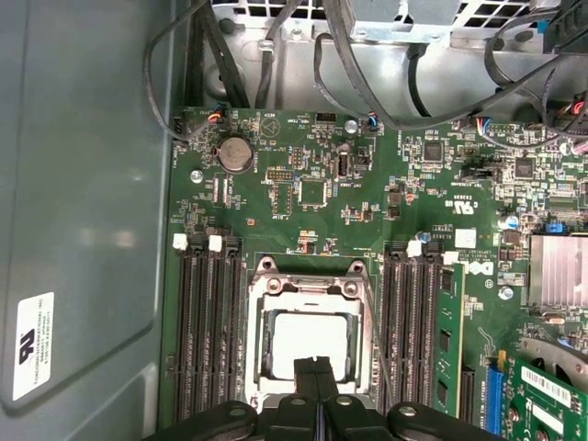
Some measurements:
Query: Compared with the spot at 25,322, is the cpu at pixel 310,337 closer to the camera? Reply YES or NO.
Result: NO.
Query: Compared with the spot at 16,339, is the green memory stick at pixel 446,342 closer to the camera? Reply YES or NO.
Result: NO.
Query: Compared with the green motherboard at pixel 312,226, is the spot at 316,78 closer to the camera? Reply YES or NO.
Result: YES.
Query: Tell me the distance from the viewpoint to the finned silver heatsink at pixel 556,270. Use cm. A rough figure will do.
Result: 21 centimetres.
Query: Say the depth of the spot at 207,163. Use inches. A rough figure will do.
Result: 9 inches.
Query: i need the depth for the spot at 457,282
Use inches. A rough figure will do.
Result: 8 inches.
